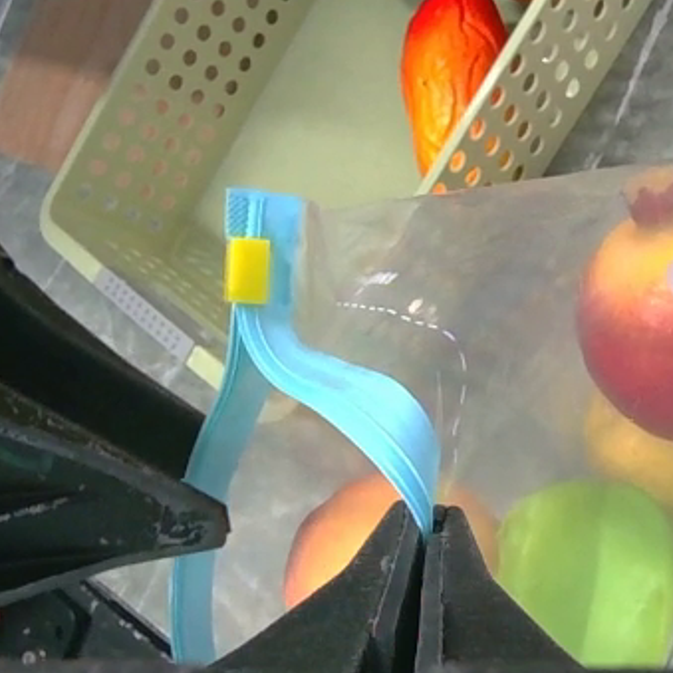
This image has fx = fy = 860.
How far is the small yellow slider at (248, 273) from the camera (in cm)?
18.0
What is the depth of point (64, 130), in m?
0.560
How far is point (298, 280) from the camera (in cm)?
19.1
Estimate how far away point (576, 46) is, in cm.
36.6
